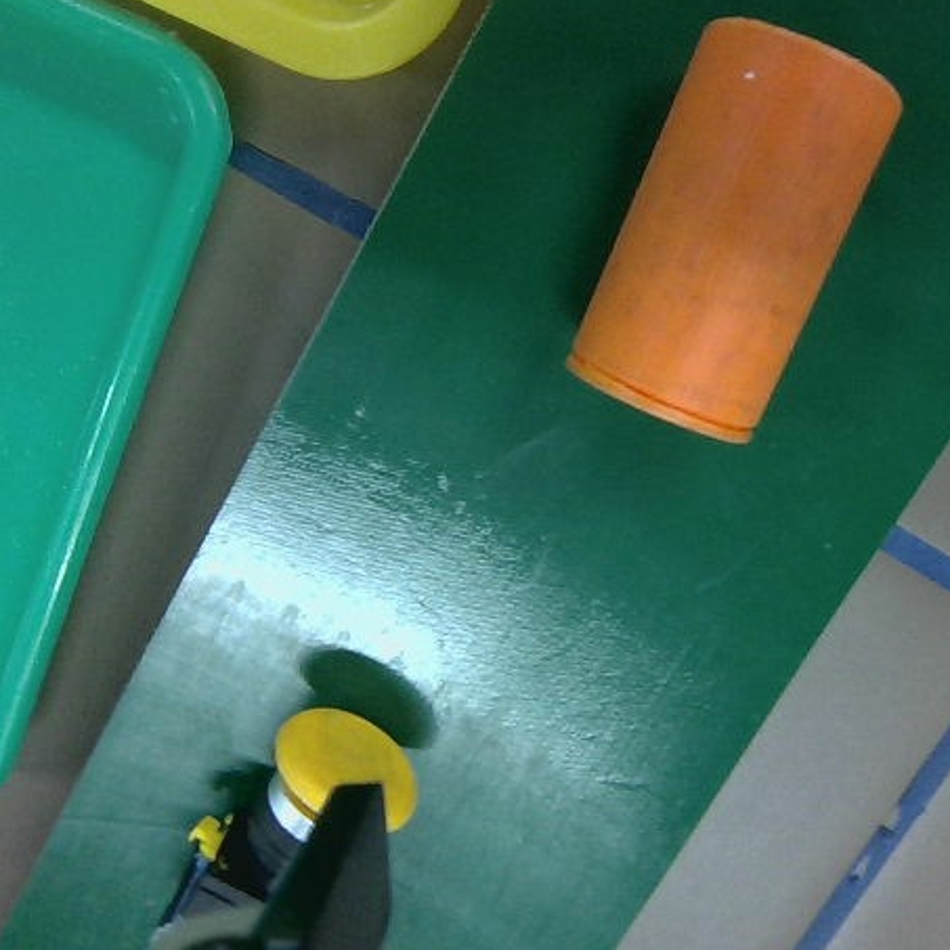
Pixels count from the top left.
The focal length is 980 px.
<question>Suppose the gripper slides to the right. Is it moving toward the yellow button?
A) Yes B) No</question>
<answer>B) No</answer>
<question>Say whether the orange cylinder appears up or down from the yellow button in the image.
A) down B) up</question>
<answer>B) up</answer>
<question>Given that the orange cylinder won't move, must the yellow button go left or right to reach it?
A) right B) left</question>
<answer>A) right</answer>
